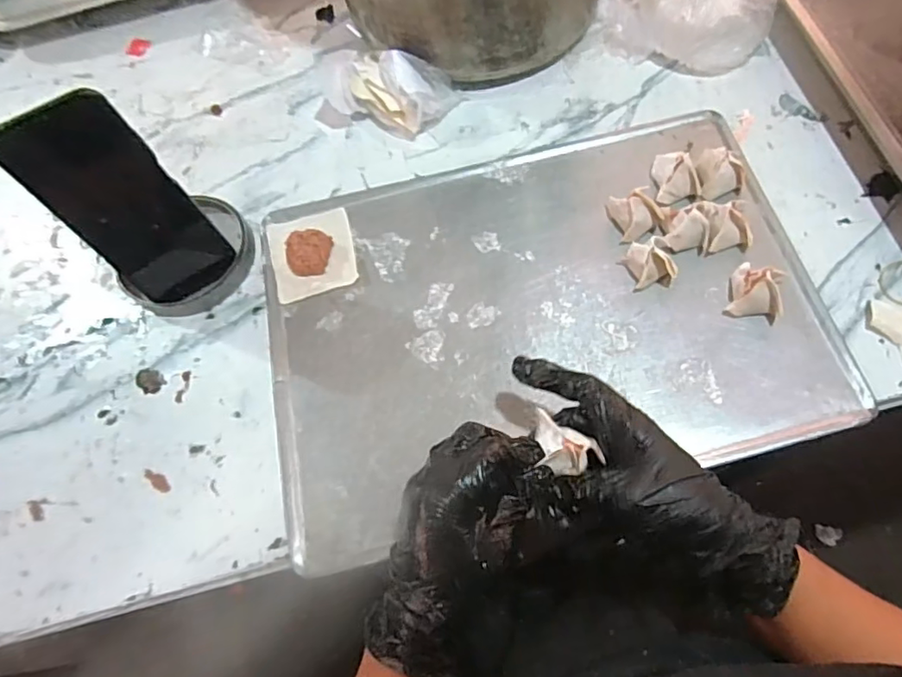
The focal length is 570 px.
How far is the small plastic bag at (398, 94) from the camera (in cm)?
56.8
